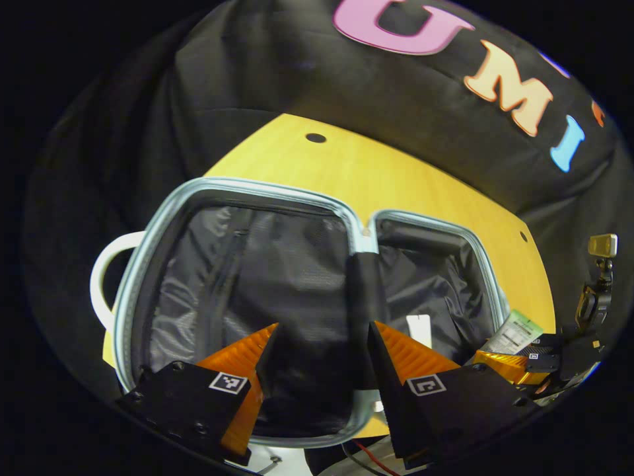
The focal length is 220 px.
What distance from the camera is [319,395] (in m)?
0.15

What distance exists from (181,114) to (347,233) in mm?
665

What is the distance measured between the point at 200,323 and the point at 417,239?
0.994 ft

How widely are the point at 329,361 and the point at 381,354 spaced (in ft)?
0.34

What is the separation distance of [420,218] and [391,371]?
0.26 m

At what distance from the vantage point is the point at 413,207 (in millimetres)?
417

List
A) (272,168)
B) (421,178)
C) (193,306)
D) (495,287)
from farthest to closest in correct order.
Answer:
(421,178) → (272,168) → (495,287) → (193,306)

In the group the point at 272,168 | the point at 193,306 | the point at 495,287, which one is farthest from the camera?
the point at 272,168

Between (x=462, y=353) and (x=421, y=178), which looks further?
(x=421, y=178)

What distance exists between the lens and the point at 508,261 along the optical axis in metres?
0.41

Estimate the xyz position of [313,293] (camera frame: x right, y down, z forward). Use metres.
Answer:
(-0.004, 0.065, 0.209)

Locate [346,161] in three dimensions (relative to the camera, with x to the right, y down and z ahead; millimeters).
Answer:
(65, -199, 452)

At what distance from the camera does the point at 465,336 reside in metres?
0.22

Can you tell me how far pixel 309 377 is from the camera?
159 mm

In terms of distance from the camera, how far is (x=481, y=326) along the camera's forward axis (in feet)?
0.70

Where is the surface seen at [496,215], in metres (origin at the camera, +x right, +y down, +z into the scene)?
(0.610, -0.091, 0.527)

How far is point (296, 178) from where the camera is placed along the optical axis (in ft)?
1.24

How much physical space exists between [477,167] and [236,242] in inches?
27.86

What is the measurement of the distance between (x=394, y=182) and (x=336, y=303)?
0.37m

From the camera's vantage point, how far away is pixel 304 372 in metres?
0.16

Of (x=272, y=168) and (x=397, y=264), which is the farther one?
(x=272, y=168)

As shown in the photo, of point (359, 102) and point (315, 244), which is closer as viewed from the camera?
point (315, 244)

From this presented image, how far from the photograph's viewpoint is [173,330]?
15.5 centimetres
